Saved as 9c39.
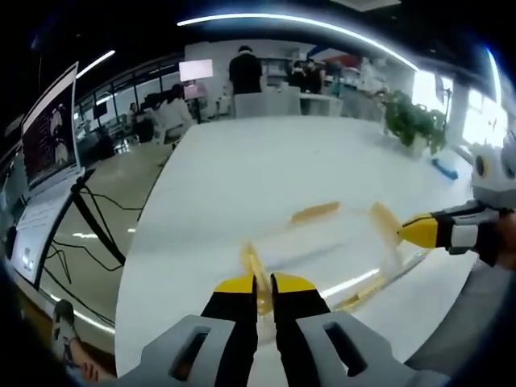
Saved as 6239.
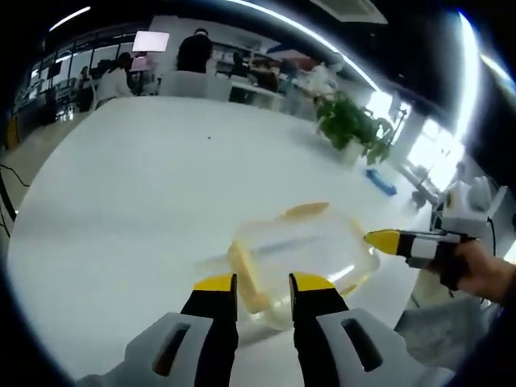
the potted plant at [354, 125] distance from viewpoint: 57.6 cm.
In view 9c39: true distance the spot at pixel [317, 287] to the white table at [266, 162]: 43.3 cm.
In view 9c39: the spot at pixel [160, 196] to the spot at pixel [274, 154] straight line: 41.4 cm.
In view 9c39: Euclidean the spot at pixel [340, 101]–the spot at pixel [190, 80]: 261.1 cm.
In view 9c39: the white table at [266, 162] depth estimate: 55.8 cm.
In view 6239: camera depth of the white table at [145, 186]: 26.5 cm.
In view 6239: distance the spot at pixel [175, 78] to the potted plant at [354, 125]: 95.7 cm.
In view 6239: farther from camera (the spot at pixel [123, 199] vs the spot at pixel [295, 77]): The spot at pixel [295, 77].
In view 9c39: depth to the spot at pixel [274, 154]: 61.5 cm.
